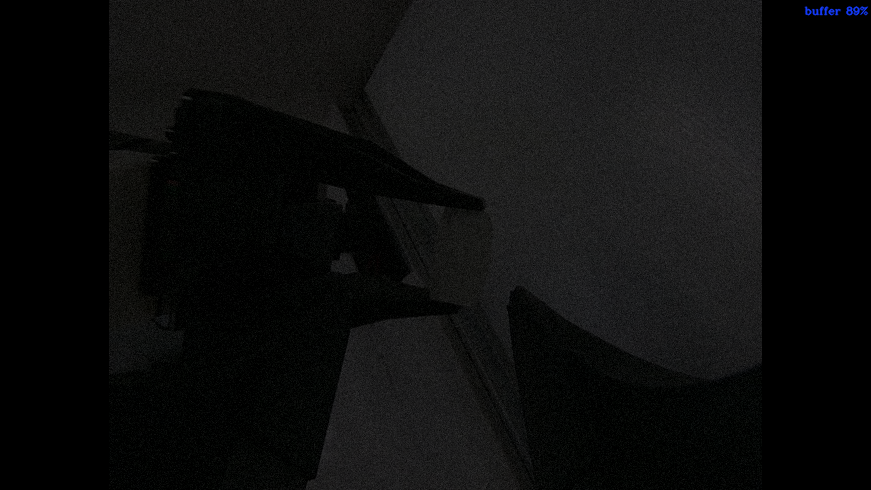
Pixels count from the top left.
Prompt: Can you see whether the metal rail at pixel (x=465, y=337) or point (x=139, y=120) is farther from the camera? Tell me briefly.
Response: Point (x=139, y=120) is further.

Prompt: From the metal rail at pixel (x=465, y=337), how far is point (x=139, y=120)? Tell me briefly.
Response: Close to 62.6 centimeters.

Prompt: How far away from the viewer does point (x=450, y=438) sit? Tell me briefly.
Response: Estimated at 50.2 centimeters.

